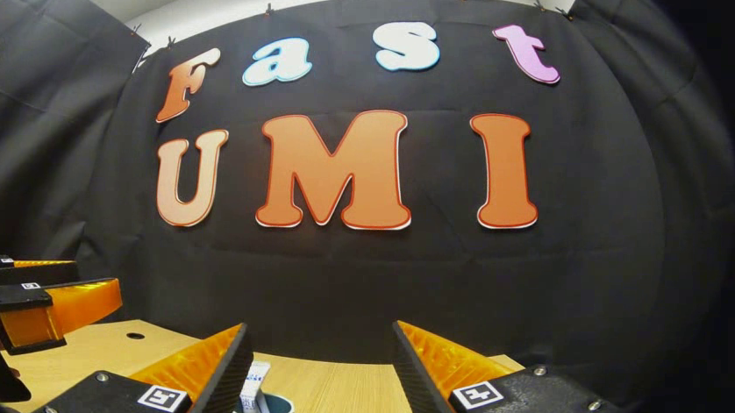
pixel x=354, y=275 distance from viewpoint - 601 mm
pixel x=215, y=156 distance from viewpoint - 697 mm
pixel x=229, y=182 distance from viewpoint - 677 mm
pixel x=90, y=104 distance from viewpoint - 613 mm
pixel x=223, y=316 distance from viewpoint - 617 mm
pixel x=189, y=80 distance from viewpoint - 793 mm
